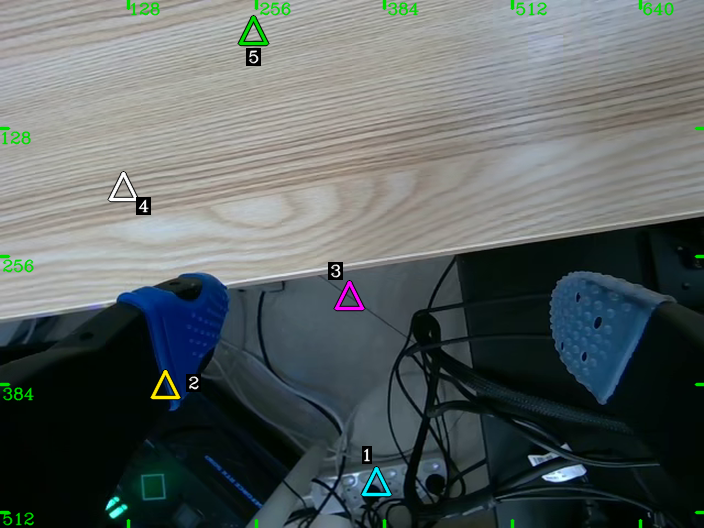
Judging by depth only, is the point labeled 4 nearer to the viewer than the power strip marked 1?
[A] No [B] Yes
B
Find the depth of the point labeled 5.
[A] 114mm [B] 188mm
B
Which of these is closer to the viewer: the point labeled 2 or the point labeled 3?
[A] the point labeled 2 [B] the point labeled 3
A
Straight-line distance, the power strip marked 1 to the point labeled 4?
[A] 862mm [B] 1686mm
A
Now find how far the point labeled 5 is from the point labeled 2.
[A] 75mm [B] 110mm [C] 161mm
C
